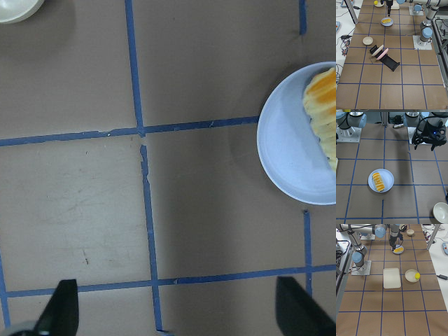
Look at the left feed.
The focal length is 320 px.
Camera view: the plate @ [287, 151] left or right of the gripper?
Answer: Hmm, right.
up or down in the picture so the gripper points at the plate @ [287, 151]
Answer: Should be up.
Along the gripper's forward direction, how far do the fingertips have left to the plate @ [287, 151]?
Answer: Approximately 32.8 cm.
